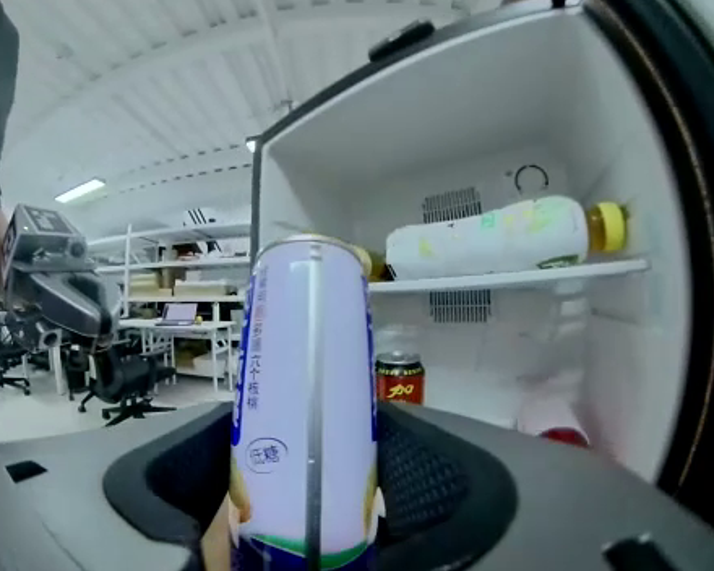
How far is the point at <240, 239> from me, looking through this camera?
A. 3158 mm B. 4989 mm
A.
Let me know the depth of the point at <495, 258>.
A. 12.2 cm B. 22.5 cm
B.
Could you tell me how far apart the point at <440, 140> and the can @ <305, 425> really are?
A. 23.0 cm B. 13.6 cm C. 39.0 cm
C.
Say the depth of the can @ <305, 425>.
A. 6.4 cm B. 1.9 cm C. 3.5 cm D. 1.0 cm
A.
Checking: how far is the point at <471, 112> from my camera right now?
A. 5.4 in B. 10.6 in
B.
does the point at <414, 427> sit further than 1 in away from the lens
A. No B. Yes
B.
